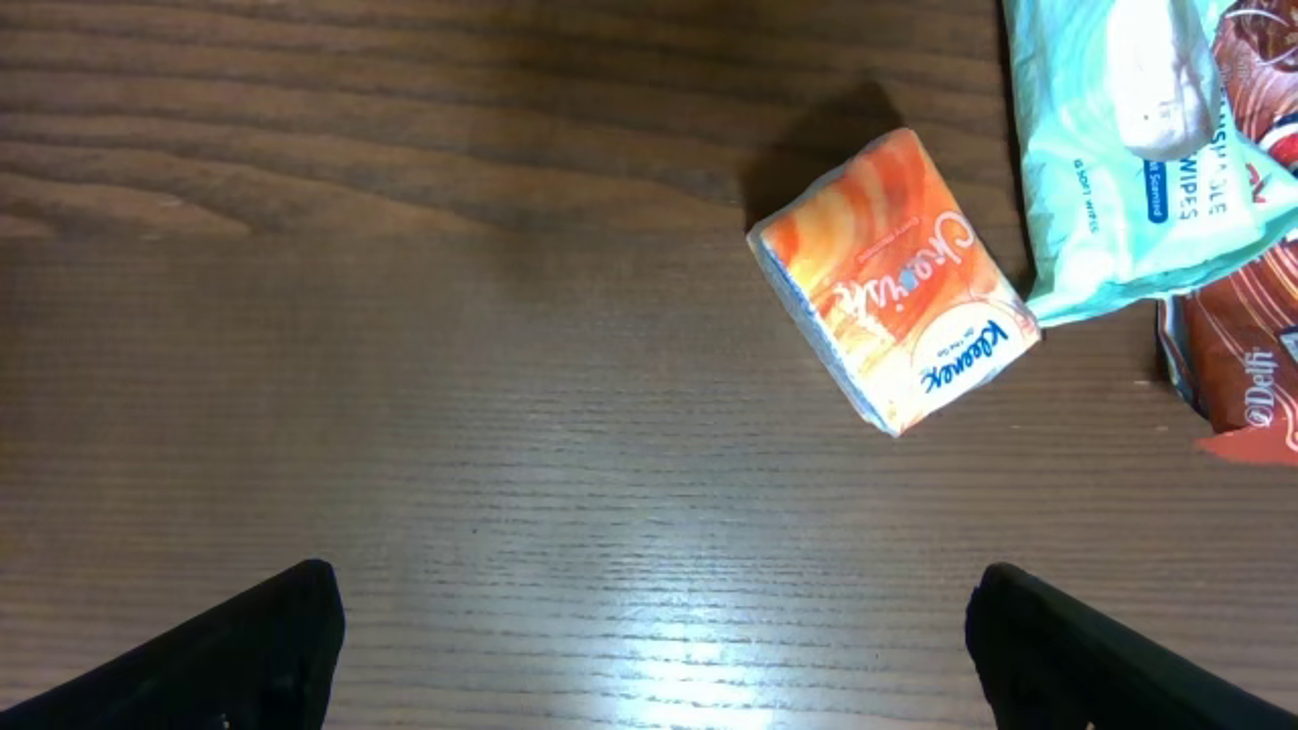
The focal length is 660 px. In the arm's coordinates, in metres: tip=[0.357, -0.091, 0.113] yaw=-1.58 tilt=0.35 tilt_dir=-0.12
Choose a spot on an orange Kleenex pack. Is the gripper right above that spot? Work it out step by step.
Orange Kleenex pack: at (913, 317)
Spot straight below the gripper: (636, 430)
Gap right in the picture ~ 0.076 m
Gap up in the picture ~ 0.039 m
Picture right, in the arm's axes = (cos(yaw), sin(yaw)) = (cos(-1.58), sin(-1.58)) = (-0.009, -1.000)
Picture up, in the arm's axes = (-sin(yaw), cos(yaw)) = (1.000, -0.009)
Move = gap right * picture right + gap up * picture up = 0.076 * (-0.009, -1.000) + 0.039 * (1.000, -0.009) = (0.038, -0.076) m
Goal = tip + move = (0.357, -0.091) + (0.038, -0.076) = (0.395, -0.167) m
Length of the move = sqrt(0.038**2 + (-0.076)**2) = 0.085 m
Lined up (within 0.02 m)? 0.085 >= 0.02, so no
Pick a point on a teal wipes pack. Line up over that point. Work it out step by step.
Teal wipes pack: at (1146, 226)
Spot straight below the gripper: (636, 430)
Gap right in the picture ~ 0.139 m
Gap up in the picture ~ 0.064 m
Picture right, in the arm's axes = (cos(yaw), sin(yaw)) = (cos(-1.58), sin(-1.58)) = (-0.009, -1.000)
Picture up, in the arm's axes = (-sin(yaw), cos(yaw)) = (1.000, -0.009)
Move = gap right * picture right + gap up * picture up = 0.139 * (-0.009, -1.000) + 0.064 * (1.000, -0.009) = (0.063, -0.140) m
Goal = tip + move = (0.357, -0.091) + (0.063, -0.140) = (0.420, -0.231) m
Length of the move = sqrt(0.063**2 + (-0.140)**2) = 0.154 m
Lined up before moving (within 0.02 m)? 0.154 >= 0.02, so no
